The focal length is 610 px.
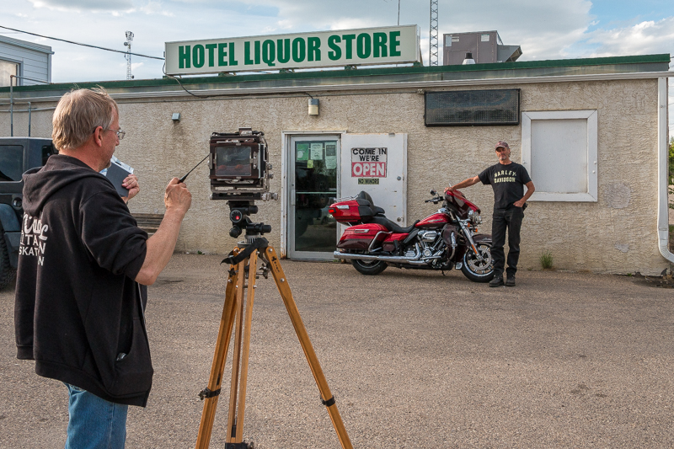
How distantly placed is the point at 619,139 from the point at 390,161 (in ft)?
11.6

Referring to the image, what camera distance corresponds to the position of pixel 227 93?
1097 cm

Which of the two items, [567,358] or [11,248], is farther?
[11,248]

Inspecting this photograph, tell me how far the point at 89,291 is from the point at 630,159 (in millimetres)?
9075

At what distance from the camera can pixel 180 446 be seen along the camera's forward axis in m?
3.28

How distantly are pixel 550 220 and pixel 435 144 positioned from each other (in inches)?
86.3

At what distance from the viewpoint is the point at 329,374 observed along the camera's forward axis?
4449 millimetres

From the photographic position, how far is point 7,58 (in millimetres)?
19312

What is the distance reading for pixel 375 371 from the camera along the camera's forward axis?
4531 millimetres

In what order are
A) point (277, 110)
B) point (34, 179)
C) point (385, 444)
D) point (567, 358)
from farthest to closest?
1. point (277, 110)
2. point (567, 358)
3. point (385, 444)
4. point (34, 179)

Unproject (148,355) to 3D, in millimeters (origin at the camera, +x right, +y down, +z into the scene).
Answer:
(-651, 451, 2105)

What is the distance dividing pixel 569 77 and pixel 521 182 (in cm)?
216

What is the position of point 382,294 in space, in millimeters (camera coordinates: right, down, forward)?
(572, 871, 7590)

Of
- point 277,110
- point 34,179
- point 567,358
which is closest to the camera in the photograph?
point 34,179

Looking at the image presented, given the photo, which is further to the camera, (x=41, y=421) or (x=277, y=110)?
(x=277, y=110)

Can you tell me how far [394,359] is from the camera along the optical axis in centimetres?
486

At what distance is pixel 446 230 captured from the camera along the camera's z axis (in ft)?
28.1

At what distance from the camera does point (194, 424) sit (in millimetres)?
3562

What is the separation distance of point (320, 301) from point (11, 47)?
57.1 ft

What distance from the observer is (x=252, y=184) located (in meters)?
3.10

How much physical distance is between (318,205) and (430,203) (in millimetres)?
1959

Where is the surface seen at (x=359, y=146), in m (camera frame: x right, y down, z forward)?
(0.38, -1.32, 10.27)
